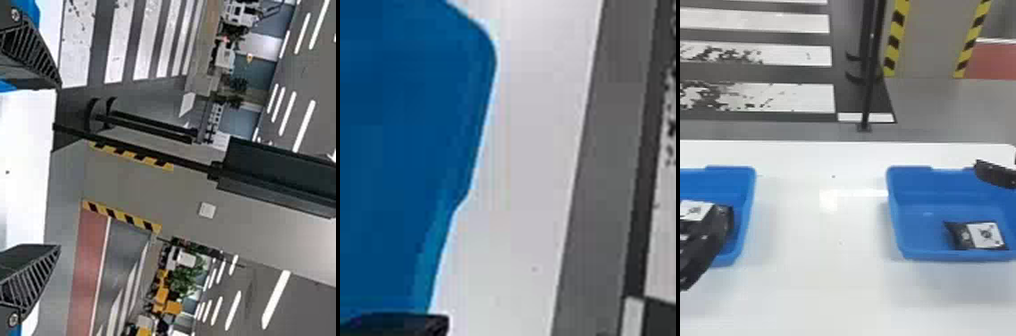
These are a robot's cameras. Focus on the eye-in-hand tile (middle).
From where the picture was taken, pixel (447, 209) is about 15.1 inches away.
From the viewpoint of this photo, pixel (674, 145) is 82.9 inches away.
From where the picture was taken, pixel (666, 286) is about 77.8 inches away.
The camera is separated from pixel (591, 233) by 68.5 inches.
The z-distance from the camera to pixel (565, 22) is 23.0 inches.
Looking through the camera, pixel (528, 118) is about 21.1 inches away.
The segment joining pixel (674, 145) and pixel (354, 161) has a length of 72.2 inches.
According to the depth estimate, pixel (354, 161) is 16.4 inches from the camera.
